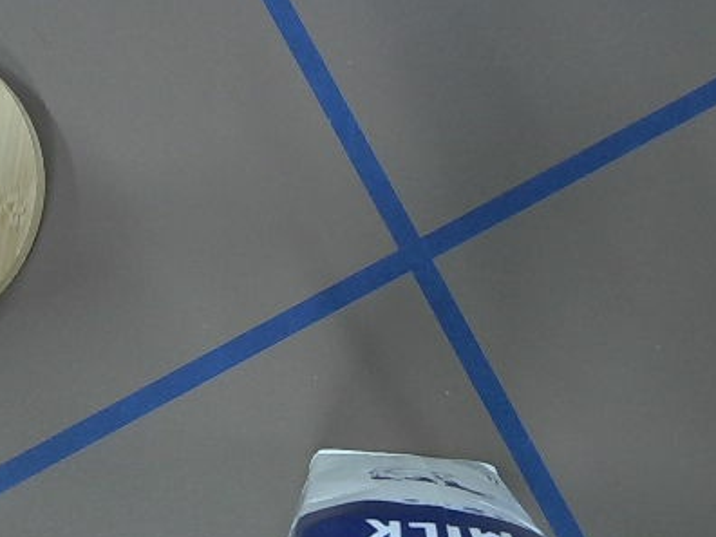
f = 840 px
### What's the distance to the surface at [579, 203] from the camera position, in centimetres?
35

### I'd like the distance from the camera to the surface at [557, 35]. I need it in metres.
0.35

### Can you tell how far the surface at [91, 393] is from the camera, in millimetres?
340

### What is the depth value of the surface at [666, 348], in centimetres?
34

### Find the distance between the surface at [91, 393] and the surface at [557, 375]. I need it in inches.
7

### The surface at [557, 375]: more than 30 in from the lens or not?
no

